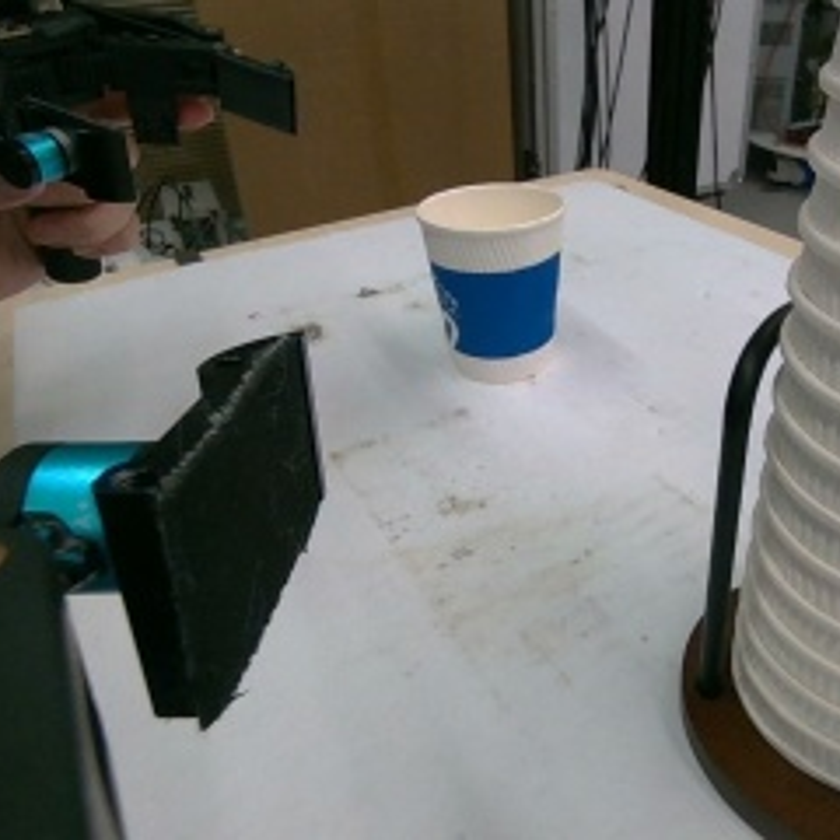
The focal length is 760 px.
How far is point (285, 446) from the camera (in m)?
0.098
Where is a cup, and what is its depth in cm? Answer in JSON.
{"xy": [498, 246], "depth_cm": 37.8}
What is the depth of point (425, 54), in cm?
193.0
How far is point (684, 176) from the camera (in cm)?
158.6
